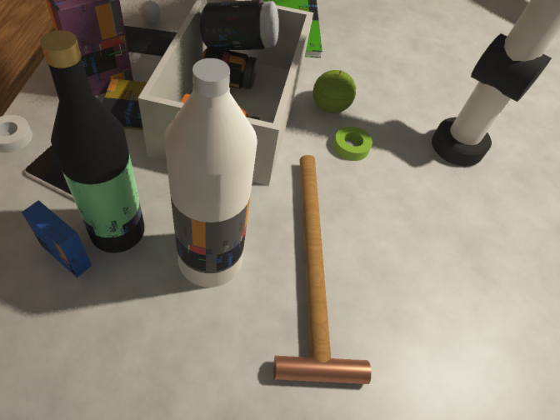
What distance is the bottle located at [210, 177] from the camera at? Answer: 393 mm
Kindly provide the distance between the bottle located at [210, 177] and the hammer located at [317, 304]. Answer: 246 mm
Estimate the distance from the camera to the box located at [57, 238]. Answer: 497 mm
